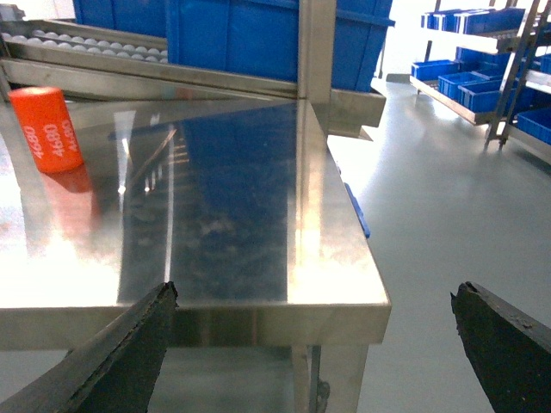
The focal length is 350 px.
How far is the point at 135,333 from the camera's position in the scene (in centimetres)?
7.7

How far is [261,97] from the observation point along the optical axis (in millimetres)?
711

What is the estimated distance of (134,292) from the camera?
219mm

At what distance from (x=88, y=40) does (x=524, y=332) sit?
1.257 metres

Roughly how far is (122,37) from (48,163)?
0.891 metres

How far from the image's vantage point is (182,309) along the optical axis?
0.211 meters

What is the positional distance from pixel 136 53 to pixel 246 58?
1.325ft

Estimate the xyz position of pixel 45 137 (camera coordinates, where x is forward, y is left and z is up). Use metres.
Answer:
(0.362, 0.251, 0.080)

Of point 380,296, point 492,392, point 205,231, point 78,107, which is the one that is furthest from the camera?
point 78,107

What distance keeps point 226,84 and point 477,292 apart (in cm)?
71.5

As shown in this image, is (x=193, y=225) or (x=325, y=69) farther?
(x=325, y=69)

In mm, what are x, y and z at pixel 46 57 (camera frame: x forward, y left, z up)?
(698, 480, 318)

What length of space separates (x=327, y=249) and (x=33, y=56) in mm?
779

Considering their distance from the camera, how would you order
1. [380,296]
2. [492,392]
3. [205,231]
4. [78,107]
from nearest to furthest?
[492,392], [380,296], [205,231], [78,107]

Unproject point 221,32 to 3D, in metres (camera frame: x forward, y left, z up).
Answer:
(0.723, 0.127, 0.382)

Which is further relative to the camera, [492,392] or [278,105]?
[278,105]

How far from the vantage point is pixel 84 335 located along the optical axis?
0.219 meters

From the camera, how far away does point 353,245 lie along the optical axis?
263mm

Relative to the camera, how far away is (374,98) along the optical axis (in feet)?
2.479

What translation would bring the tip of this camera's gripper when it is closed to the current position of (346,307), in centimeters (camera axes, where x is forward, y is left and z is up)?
(11.0, -3.1, -3.6)

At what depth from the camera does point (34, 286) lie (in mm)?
222

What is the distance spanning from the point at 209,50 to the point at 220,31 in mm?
46

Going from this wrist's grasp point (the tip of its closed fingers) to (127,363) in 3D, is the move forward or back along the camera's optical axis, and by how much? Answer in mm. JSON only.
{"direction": "back", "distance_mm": 27}

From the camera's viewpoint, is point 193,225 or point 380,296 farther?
point 193,225

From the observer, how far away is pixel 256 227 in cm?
28.8

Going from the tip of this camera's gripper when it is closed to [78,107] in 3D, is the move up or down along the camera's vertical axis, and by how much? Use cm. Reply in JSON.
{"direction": "up", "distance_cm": 22.5}

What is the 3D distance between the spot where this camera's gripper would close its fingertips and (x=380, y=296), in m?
0.129
